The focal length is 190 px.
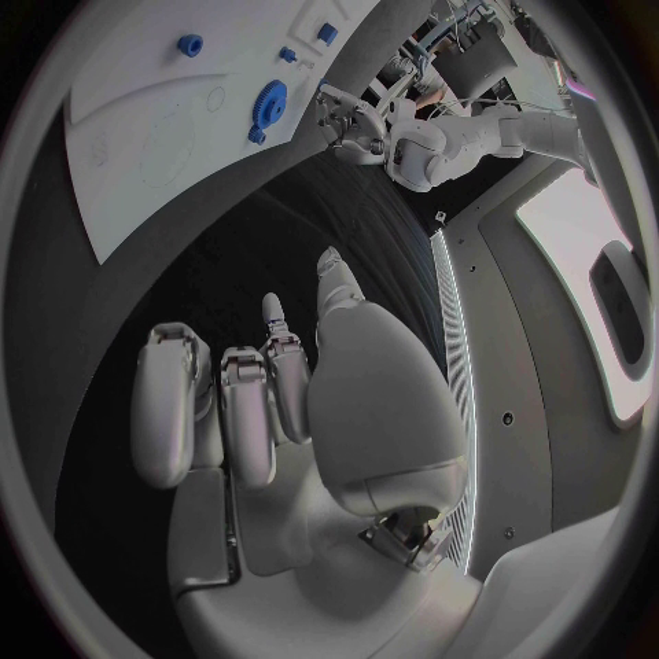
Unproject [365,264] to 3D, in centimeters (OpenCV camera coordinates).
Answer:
(21.9, -27.3, 93.3)

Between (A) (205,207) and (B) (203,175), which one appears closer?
(B) (203,175)

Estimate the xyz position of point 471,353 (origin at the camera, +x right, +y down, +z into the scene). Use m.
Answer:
(1.338, 0.178, 1.360)

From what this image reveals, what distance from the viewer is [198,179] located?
0.566 ft

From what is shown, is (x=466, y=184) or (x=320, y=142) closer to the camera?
(x=320, y=142)

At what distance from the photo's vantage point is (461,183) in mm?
2095

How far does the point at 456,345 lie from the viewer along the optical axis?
1487mm

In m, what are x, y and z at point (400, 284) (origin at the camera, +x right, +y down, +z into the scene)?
(0.506, -0.236, 1.159)

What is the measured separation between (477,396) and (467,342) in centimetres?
46.4

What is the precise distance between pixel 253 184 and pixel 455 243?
2904 millimetres

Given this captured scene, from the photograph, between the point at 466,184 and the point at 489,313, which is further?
the point at 466,184

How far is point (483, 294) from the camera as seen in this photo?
148.2 cm

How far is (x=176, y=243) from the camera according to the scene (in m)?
0.216

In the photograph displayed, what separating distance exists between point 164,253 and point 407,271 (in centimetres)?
147.1

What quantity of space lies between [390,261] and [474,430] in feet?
3.878

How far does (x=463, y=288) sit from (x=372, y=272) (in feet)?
5.161

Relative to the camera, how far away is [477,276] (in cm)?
165.1

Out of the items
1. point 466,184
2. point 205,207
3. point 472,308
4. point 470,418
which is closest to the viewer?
point 205,207

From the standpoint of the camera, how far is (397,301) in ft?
3.439

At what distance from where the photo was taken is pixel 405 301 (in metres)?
1.144

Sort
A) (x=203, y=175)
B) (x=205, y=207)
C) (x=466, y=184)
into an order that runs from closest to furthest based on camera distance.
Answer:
(x=203, y=175), (x=205, y=207), (x=466, y=184)

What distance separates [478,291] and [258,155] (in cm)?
219.3

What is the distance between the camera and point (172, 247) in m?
0.212
